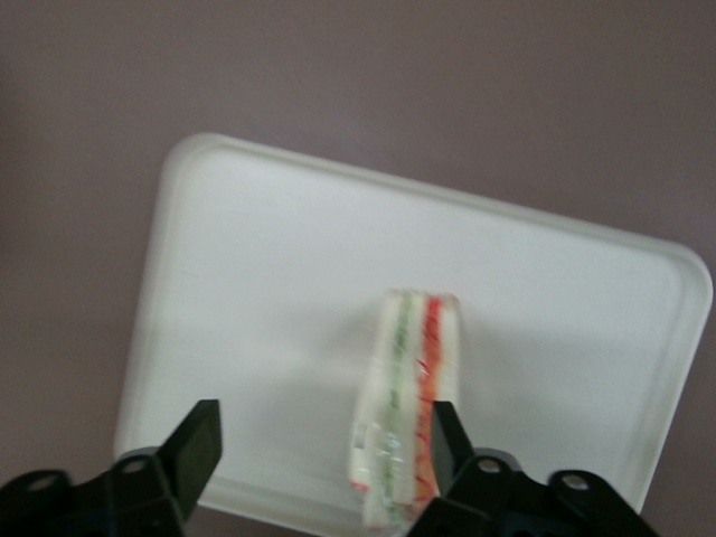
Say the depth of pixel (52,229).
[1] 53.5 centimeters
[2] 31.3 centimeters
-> [2]
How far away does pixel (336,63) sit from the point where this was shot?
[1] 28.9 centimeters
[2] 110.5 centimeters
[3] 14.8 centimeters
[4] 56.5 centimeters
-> [1]
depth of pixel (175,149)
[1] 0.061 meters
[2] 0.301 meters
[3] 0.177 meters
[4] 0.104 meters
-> [2]
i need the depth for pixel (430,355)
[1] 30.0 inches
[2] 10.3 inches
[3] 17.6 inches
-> [2]
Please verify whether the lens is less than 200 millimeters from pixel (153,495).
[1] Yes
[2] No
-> [1]
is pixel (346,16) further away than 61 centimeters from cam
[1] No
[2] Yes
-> [1]
